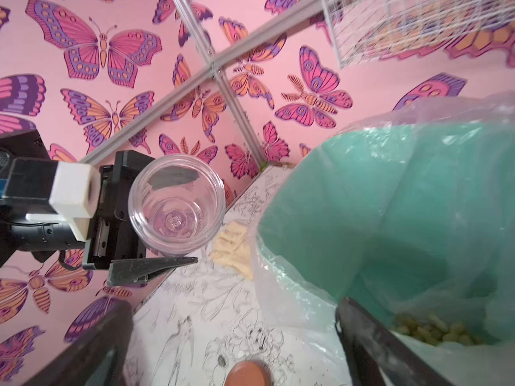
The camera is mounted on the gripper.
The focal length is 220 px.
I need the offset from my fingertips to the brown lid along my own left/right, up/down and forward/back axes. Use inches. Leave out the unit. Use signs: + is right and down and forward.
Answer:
[+1, +13, +5]
